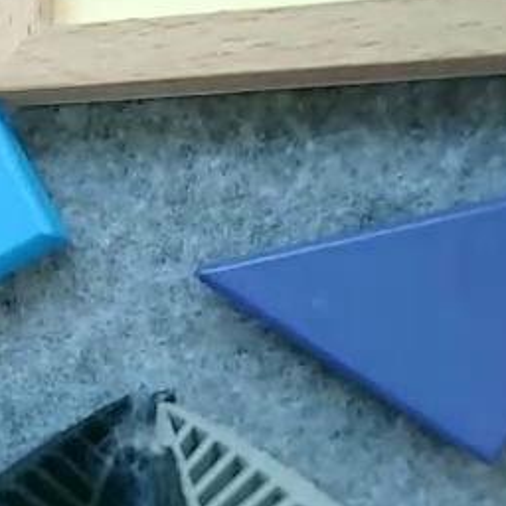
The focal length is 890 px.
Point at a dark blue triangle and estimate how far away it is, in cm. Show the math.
Location: (451, 311)
Edges: (439, 214), (494, 457)
Apparent size = √((494 - 439)² + (457 - 214)²) = 249 px
Real size ≈ 3.3 cm
Depth = focal length · real size / apparent size = 890 · 3.3 / 249 = 11.8 cm
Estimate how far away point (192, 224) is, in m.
0.135
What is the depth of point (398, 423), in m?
0.129
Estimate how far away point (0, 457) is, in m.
0.139
